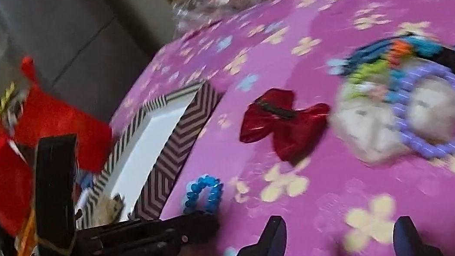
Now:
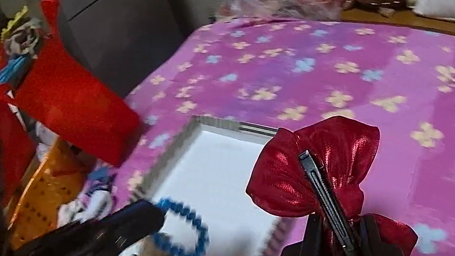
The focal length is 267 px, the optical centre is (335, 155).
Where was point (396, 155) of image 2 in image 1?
[275, 70]
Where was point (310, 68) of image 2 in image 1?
[229, 43]
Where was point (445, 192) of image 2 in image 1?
[312, 79]
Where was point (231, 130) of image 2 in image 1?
[163, 106]
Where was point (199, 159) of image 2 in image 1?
[146, 137]
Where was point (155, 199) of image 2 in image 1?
[118, 178]
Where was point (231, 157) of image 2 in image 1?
[164, 125]
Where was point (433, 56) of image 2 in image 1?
out of view
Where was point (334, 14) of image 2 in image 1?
out of view
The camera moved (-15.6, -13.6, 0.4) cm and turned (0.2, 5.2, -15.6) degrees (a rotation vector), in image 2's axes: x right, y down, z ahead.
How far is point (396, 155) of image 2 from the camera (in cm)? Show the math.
In image 1: (275, 70)
Lens distortion: too large to triangulate
Depth by eye ~ 33.4 cm
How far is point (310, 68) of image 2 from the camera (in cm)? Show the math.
In image 1: (229, 43)
Lens distortion: too large to triangulate
Depth by eye ~ 49.7 cm
